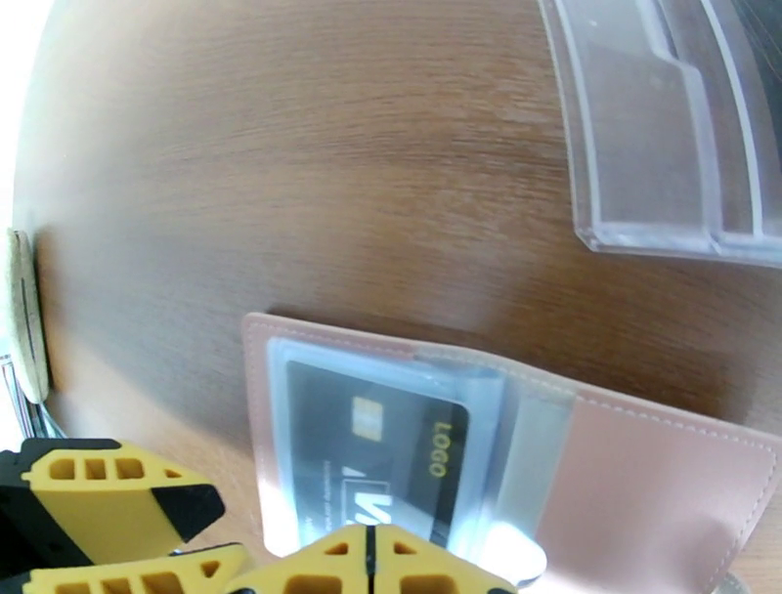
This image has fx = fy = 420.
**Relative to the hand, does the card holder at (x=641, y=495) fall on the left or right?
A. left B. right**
B

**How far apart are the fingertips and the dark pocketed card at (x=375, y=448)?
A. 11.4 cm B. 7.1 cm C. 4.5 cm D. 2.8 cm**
D

